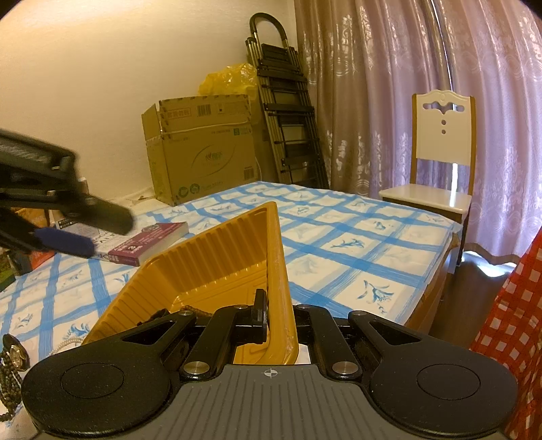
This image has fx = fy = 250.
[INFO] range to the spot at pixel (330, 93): 153.1 centimeters
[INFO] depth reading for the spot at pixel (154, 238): 50.8 centimeters
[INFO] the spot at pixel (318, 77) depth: 154.9 centimeters
